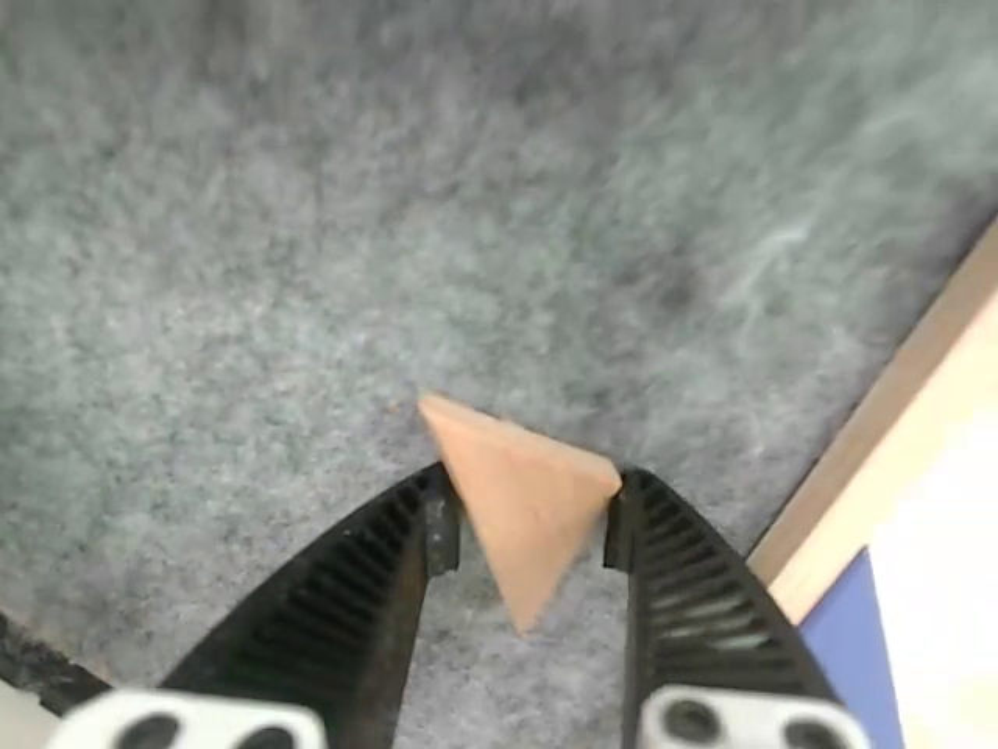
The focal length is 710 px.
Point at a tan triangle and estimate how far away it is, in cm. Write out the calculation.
Position in the image: (535, 492)
Endpoints: (469, 516), (602, 457)
Apparent size = √((602 − 469)² + (516 − 457)²) = 145 px
Physical size ≈ 2.5 cm
Depth = focal length × physical size ÷ apparent size = 710 × 2.5 ÷ 145 = 12.2 cm
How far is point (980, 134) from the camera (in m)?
0.107
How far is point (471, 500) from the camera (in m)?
0.118
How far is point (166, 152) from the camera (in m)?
0.100
